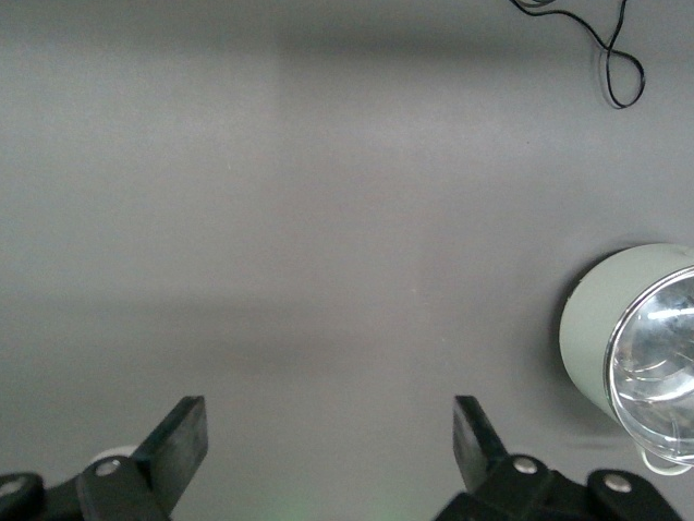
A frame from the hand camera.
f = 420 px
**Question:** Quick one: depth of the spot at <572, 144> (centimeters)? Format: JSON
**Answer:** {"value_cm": 55.9}

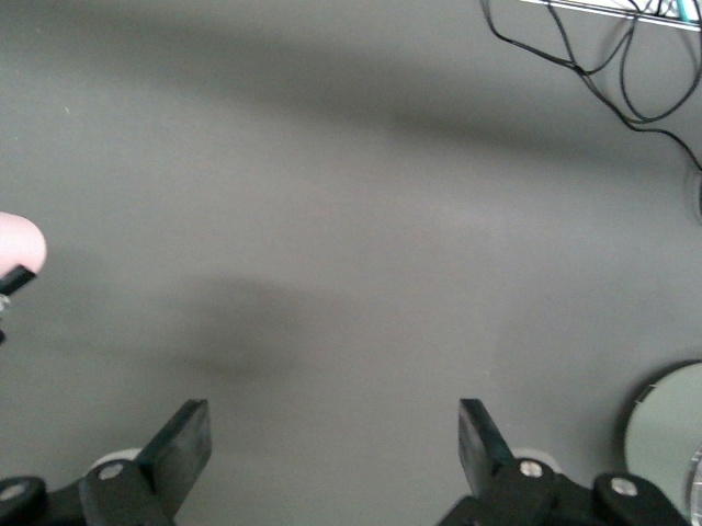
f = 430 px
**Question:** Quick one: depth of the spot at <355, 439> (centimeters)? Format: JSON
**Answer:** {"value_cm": 62.3}

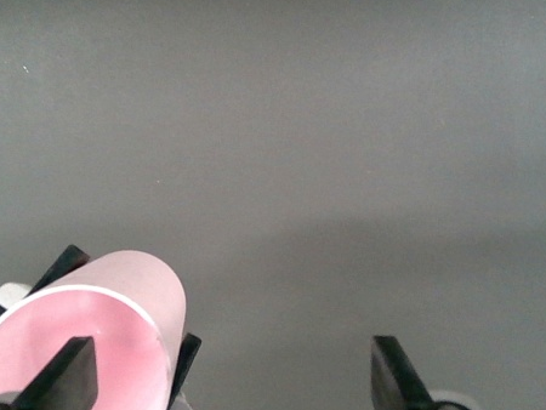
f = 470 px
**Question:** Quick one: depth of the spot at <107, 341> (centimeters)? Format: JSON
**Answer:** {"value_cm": 23.2}

